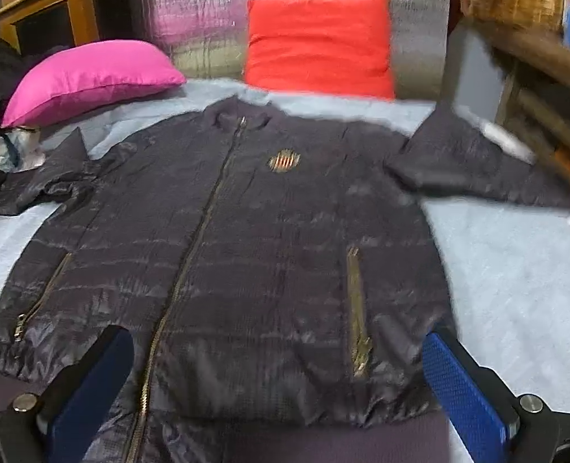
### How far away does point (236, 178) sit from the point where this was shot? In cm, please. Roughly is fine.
About 43 cm

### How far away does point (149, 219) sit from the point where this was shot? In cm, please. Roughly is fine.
About 39 cm

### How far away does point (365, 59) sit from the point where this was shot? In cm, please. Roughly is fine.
About 81 cm

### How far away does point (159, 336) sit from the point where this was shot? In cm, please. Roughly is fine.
About 27 cm

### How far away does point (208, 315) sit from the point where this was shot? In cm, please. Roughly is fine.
About 29 cm

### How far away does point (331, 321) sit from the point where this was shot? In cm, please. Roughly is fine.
About 28 cm

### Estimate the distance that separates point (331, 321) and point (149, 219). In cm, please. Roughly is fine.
About 25 cm

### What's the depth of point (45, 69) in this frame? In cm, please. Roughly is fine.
About 53 cm

